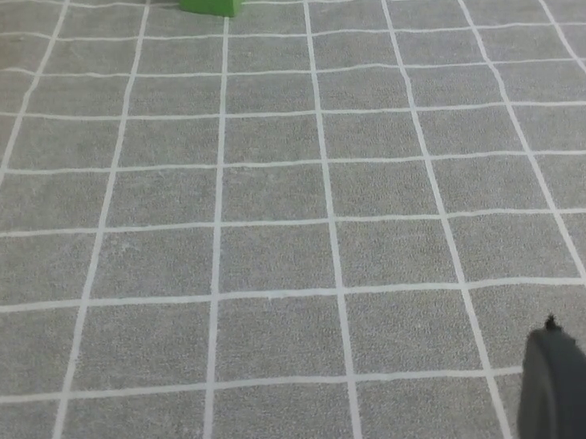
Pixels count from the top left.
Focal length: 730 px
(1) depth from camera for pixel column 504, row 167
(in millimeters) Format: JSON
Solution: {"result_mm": 335}
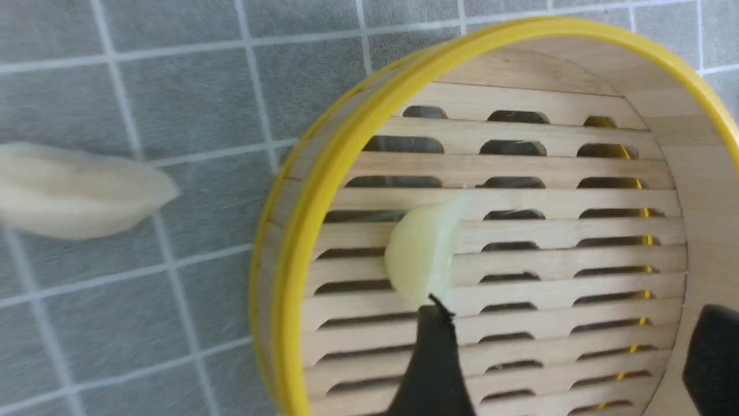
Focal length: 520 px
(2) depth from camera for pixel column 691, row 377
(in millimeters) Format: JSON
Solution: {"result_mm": 114}
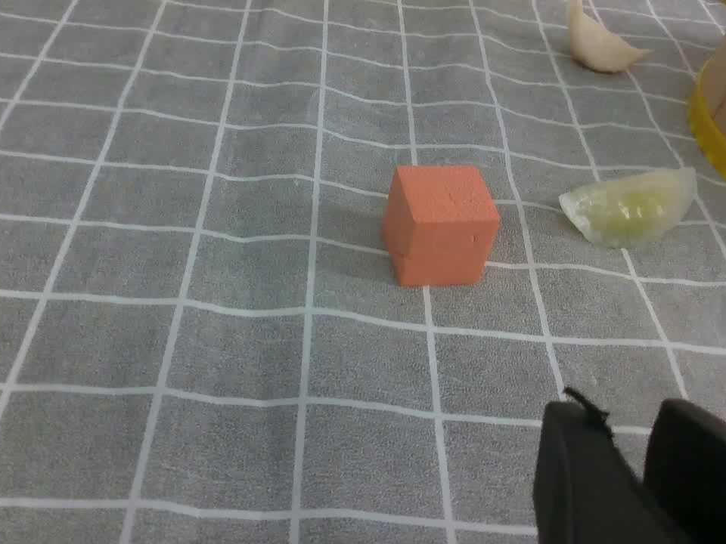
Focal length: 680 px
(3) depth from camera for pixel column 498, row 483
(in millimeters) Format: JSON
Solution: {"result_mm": 222}
